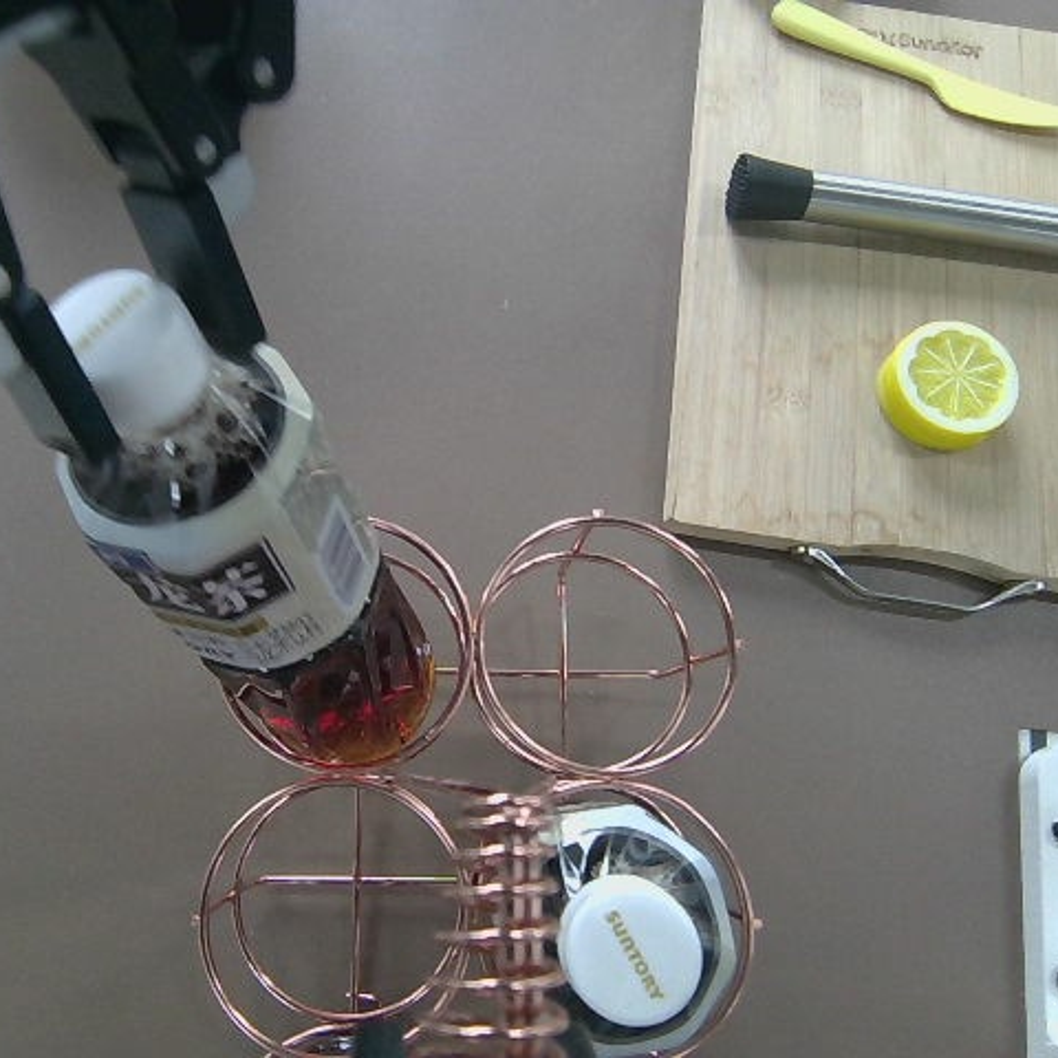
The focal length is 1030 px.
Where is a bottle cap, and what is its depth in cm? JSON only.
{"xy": [142, 351], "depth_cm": 21.6}
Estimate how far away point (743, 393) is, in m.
0.500
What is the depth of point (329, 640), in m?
0.292
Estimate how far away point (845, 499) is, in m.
0.481
